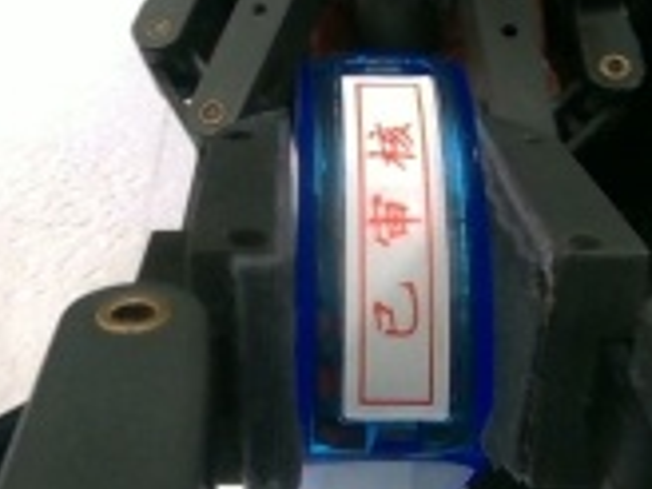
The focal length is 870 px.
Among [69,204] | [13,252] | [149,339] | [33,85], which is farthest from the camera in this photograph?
[33,85]

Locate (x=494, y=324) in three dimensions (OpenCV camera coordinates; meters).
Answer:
(0.019, 0.009, 0.096)

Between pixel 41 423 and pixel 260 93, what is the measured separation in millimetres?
113

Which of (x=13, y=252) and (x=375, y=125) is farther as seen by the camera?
(x=13, y=252)

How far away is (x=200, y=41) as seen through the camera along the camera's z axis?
0.176 m

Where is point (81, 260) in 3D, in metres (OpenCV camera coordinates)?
(-0.087, 0.006, 0.307)

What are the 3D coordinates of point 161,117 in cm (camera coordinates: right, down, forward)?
(-7.1, -5.5, 37.4)

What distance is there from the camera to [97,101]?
1.233 feet

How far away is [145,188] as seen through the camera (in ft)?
1.118

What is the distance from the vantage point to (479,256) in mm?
98

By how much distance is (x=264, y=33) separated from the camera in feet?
0.549

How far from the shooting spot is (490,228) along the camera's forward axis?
0.097m

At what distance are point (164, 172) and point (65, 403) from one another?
0.954ft

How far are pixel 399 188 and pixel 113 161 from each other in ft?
0.888

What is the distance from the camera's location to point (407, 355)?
3.71 inches

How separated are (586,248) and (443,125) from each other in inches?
1.12

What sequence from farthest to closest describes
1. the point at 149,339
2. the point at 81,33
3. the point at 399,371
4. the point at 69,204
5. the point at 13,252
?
the point at 81,33 > the point at 69,204 > the point at 13,252 > the point at 399,371 > the point at 149,339

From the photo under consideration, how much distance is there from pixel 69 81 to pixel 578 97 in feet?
0.901

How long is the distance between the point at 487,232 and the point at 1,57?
34.2 centimetres

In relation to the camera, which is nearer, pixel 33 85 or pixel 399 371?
pixel 399 371

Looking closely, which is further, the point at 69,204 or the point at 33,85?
the point at 33,85

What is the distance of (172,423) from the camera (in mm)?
63

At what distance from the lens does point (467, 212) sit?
0.098 metres
